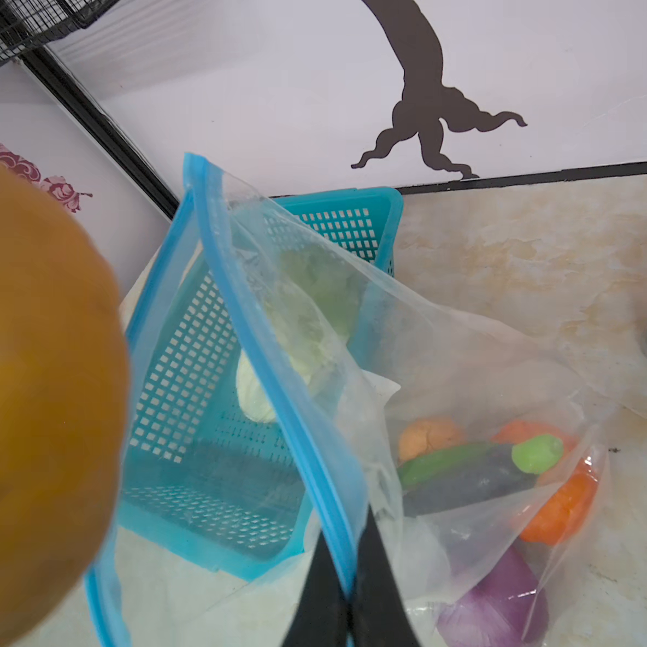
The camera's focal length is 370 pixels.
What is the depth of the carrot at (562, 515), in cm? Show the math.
Actual size: about 6.1 cm
Edges: (539, 542), (594, 479)
Size in pixels = sqrt((594 - 539)^2 + (542 - 479)^2) = 84 px
Depth = focal length * actual size / size in pixels = 370 * 6.1 / 84 = 26.9 cm
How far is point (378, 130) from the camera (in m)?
0.534
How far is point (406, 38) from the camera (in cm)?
43.3
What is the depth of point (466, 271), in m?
0.428
